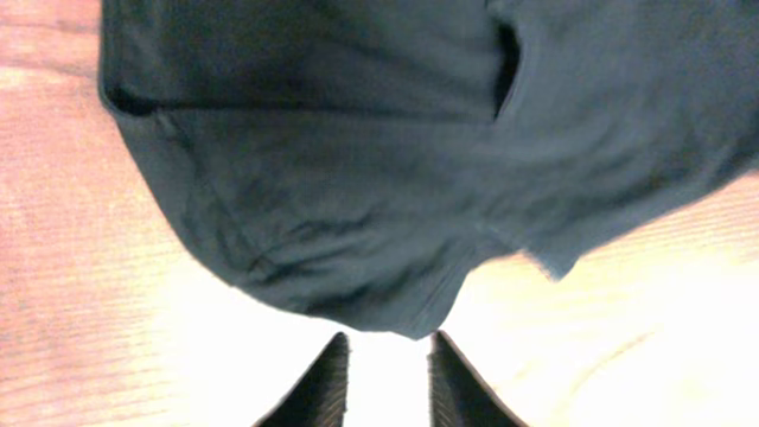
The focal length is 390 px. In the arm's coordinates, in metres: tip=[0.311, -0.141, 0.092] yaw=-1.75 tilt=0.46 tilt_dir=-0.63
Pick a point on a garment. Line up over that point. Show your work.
Garment: pixel (377, 142)
Spot straight below the gripper: (337, 271)
Gap right in the picture ≈ 0.021 m
Gap up in the picture ≈ 0.066 m
Picture right, in the arm's axes = (cos(yaw), sin(yaw)) = (cos(-1.75), sin(-1.75)) = (-0.178, -0.984)
Picture up, in the arm's axes = (-sin(yaw), cos(yaw)) = (0.984, -0.178)
Move = gap right * picture right + gap up * picture up = 0.021 * (-0.178, -0.984) + 0.066 * (0.984, -0.178) = (0.061, -0.032) m
New position = tip + move = (0.311, -0.141) + (0.061, -0.032) = (0.372, -0.173) m
Distance to move = sqrt(0.061^2 + (-0.032)^2) = 0.069 m
Lined up before the move (within 0.02 m)? 0.069 >= 0.02, so no
